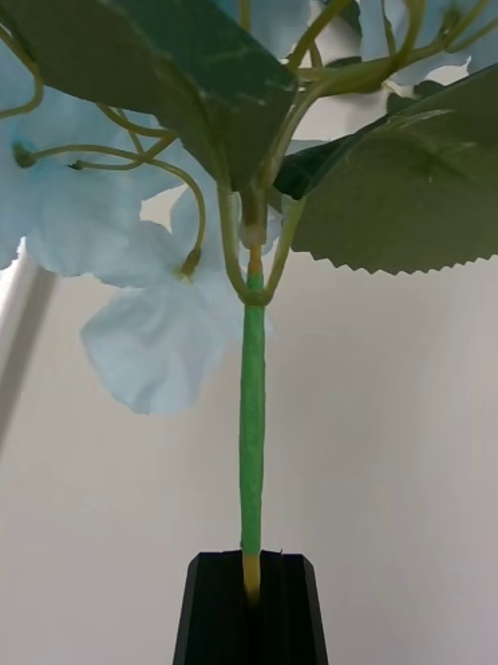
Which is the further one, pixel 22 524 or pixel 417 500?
pixel 417 500

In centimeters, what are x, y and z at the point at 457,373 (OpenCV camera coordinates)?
(16.7, 3.3, 42.2)

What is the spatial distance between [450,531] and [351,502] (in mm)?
86

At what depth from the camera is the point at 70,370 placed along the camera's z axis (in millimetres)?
376

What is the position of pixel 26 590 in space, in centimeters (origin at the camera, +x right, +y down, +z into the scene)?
(-15.4, 17.8, 36.9)

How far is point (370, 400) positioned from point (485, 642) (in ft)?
0.700

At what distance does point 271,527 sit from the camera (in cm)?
39.6

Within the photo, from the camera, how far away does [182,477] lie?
15.23 inches

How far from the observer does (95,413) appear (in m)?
0.378

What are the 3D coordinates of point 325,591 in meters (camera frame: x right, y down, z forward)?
(0.058, 0.194, 0.401)

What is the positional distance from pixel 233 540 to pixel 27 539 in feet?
0.473

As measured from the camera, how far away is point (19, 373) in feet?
1.217

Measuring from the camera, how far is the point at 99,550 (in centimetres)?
37.7

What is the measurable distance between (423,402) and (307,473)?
0.355ft

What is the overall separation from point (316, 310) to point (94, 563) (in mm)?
243

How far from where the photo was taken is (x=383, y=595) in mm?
408

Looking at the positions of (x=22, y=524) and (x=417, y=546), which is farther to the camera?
(x=417, y=546)

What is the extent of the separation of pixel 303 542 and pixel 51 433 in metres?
0.200

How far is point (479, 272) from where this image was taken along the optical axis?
427 millimetres

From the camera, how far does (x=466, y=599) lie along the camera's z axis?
0.419 metres
